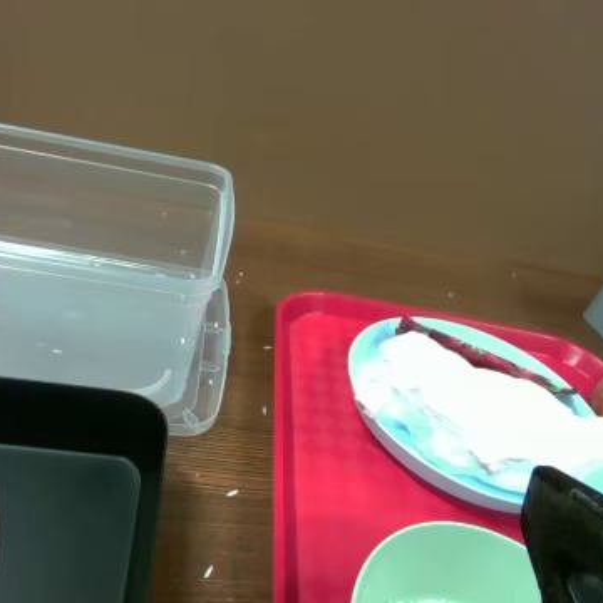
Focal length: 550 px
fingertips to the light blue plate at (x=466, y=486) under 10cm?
No

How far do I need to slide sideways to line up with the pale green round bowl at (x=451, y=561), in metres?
0.088m right or so.

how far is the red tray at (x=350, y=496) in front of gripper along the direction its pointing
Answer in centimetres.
About 16.0cm.

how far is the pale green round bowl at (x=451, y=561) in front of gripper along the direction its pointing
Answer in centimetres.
10.2cm along the approach axis.

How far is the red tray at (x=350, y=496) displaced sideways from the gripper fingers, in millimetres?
50mm right or so.

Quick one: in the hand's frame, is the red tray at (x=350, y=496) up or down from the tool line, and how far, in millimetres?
In gripper coordinates, the vertical correction needed to align with the red tray at (x=350, y=496) is 164mm down.

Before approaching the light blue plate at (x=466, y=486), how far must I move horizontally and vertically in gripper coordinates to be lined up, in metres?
It's 0.118m right and 0.162m down in the gripper's frame.

